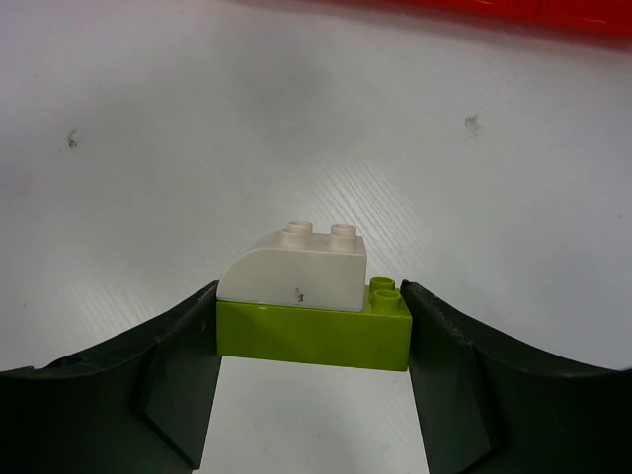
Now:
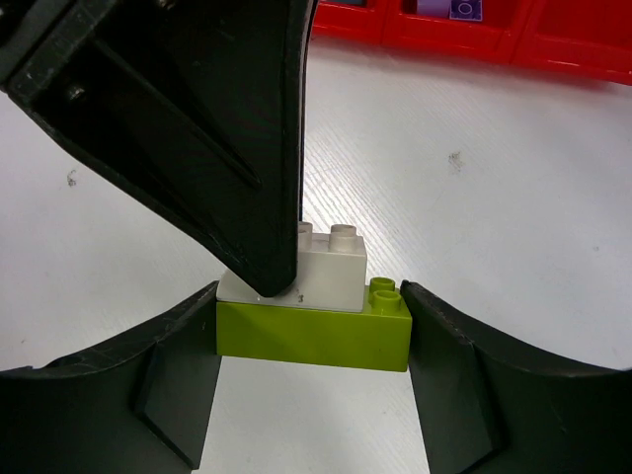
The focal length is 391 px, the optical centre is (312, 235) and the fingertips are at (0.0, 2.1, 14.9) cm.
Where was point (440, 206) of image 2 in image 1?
[456, 172]
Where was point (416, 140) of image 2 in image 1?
[431, 103]
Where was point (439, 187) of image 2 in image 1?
[455, 151]
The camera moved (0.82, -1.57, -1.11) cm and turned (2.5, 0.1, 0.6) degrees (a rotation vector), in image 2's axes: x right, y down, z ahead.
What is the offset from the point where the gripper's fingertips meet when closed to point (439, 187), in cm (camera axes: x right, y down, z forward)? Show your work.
In image 1: (455, 151)
Lens distortion: small
With the camera's turn undone = (455, 151) rotated by (-2.5, -0.1, -0.6) degrees = (452, 167)
Disparity in y = 167 - 187 = -20 px
Pixels from centre = 167 - 235 = -68 px
Depth = (focal length × move down - pixels from centre × move ahead) / disparity = (391 × (-1.57) - (-68) × (-1.11)) / (-20) = (-613.87 - 75.48) / (-20) = -689.35 / (-20) = 34.5 cm
Right of the camera = (x - centre x) × depth / focal length = (439 - 312) × 34.5 / 391 = 11.2 cm
Down from the camera = (y - centre y) × depth / focal length = (187 - 235) × 34.5 / 391 = -4.2 cm
Offset = (right, down, depth) - fingertips = (11.2, -4.2, 34.5) - (0.0, 2.1, 14.9) = (11.2, -6.3, 19.6) cm
Would the fingertips close on that exact spot? no
